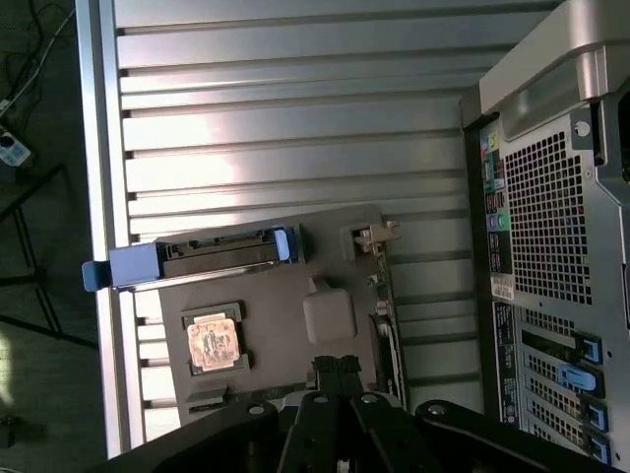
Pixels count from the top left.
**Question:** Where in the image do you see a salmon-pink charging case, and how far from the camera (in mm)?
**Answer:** There isn't a salmon-pink charging case in this view.

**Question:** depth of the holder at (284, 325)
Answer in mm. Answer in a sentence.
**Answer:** Measured from the camera, the holder at (284, 325) is 362 mm away.

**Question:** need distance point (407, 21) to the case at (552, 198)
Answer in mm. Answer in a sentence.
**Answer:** The actual distance between point (407, 21) and the case at (552, 198) is close to 227 mm.

